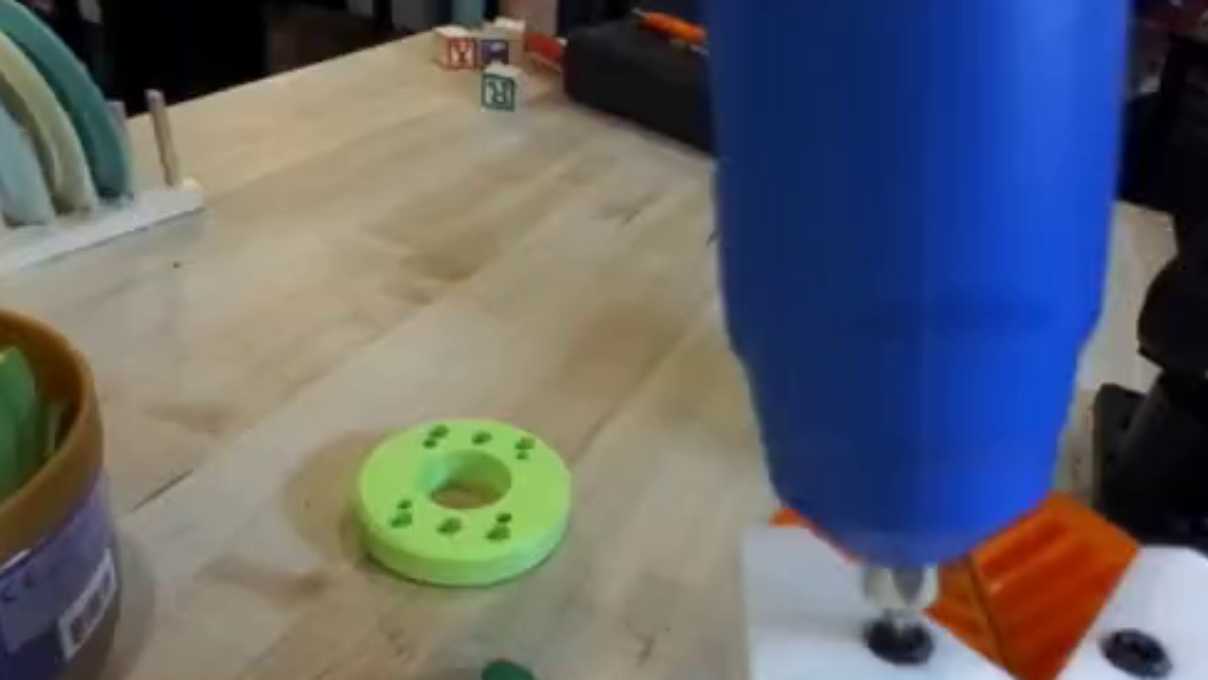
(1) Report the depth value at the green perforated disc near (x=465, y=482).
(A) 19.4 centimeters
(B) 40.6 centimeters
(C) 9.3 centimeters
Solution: B
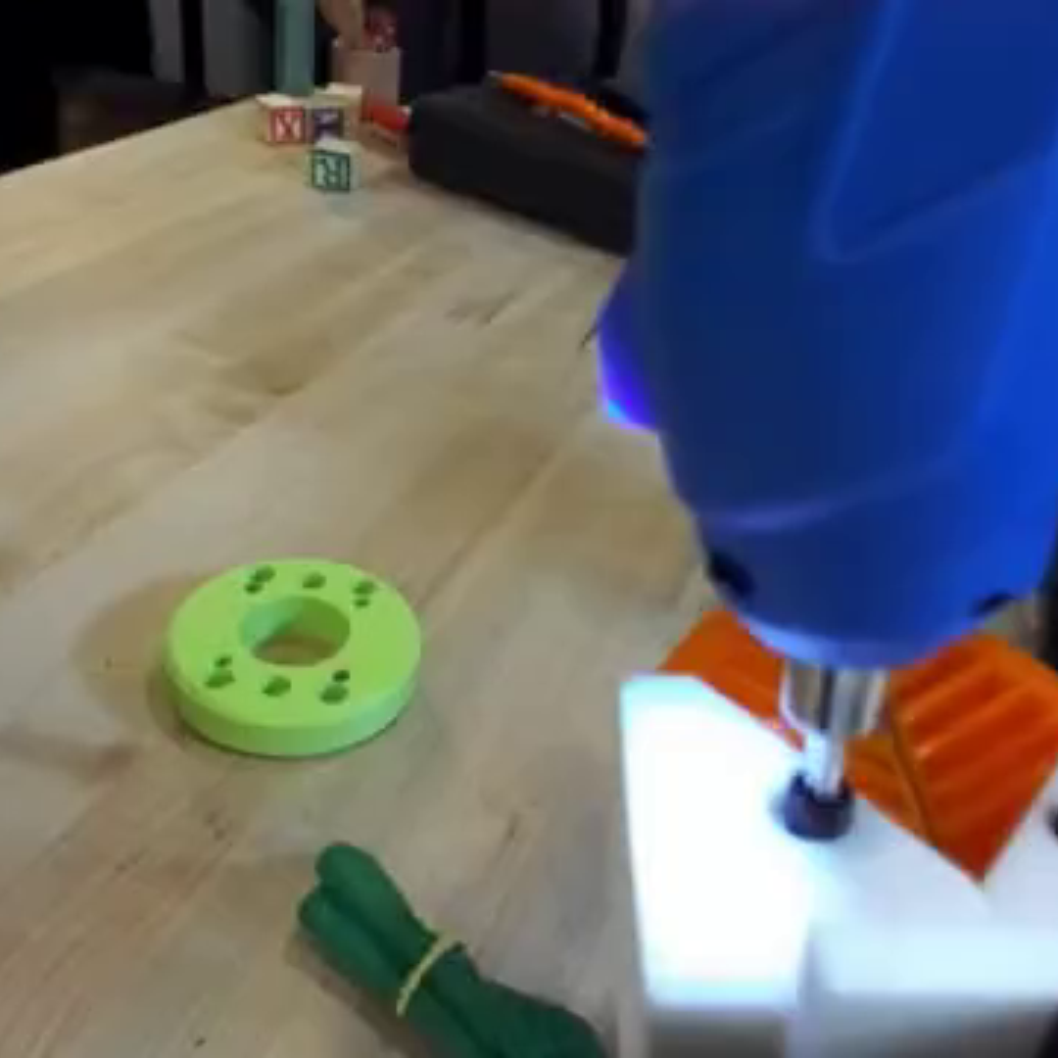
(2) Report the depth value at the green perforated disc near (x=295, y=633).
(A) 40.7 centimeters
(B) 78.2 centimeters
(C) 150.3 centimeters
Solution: A
